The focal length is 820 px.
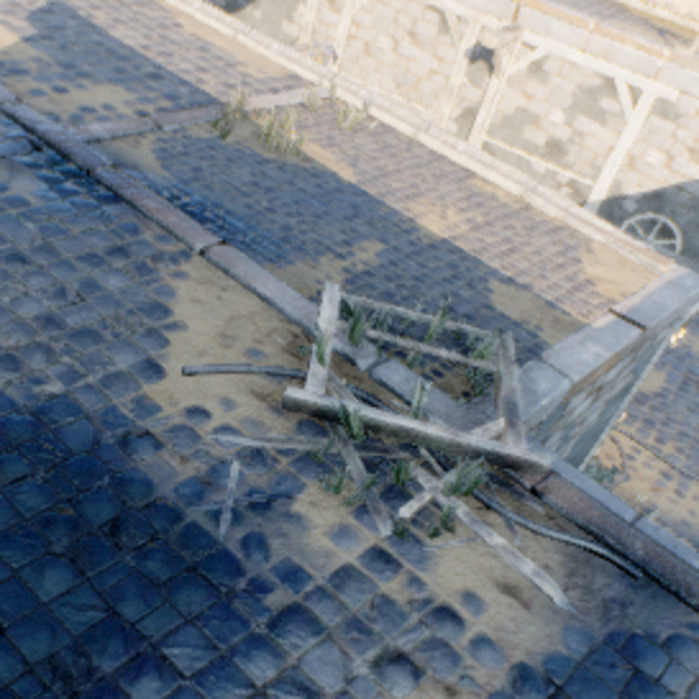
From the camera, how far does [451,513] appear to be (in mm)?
4988

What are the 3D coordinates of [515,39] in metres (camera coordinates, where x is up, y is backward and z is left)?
(5.61, -17.06, -2.98)

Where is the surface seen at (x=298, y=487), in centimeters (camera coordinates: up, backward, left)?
(-85, -486, 32)

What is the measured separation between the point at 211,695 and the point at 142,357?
2.56 meters

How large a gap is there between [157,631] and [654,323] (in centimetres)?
578

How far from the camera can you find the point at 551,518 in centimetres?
528

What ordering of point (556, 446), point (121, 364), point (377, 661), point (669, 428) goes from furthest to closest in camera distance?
point (669, 428) > point (556, 446) > point (121, 364) > point (377, 661)

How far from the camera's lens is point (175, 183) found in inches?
303

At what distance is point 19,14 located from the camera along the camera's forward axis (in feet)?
33.0

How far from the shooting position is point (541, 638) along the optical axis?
4.43 metres

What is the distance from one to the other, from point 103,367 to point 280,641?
89.8 inches

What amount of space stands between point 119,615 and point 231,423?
166 centimetres

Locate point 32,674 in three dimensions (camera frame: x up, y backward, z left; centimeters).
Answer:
(-147, -338, 143)

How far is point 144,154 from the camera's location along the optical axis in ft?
26.2

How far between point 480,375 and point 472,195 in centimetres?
350

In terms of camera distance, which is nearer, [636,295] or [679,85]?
[636,295]

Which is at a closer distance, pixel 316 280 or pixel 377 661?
pixel 377 661

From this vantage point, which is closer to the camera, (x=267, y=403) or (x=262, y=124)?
(x=267, y=403)

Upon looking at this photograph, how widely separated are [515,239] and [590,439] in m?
2.59

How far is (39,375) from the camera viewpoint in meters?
5.02

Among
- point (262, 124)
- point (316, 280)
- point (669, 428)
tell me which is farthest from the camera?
point (669, 428)

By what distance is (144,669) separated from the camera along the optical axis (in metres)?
3.56

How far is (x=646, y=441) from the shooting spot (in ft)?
40.8
